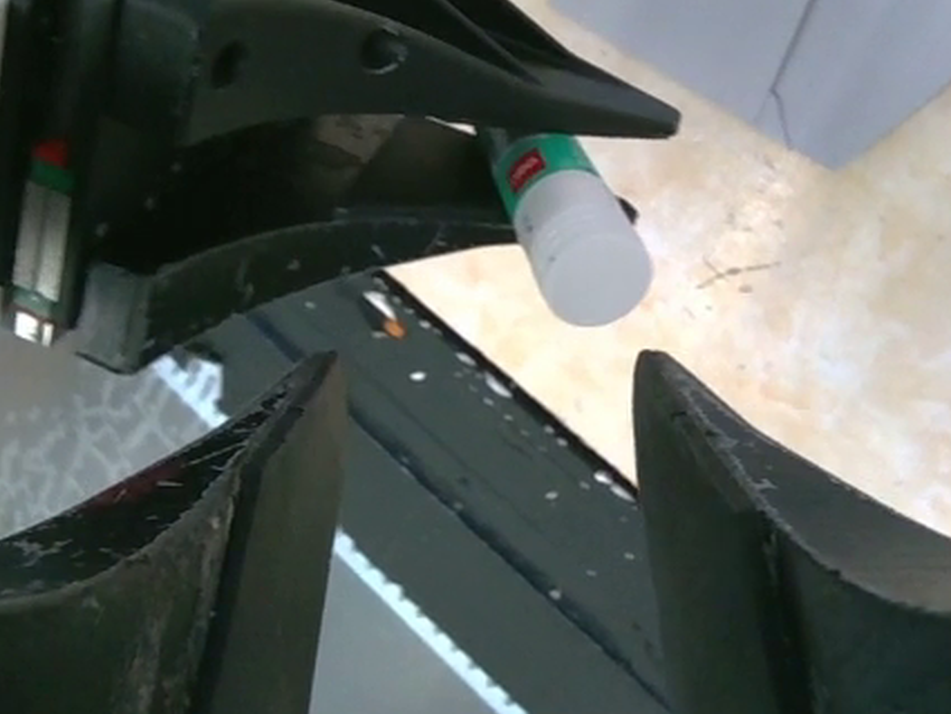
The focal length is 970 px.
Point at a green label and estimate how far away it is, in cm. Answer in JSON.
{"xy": [544, 155], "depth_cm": 18.9}
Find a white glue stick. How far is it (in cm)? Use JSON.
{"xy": [589, 260], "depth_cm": 16.8}
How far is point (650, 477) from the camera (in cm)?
12.6
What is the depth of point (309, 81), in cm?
15.4
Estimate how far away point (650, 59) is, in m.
0.361
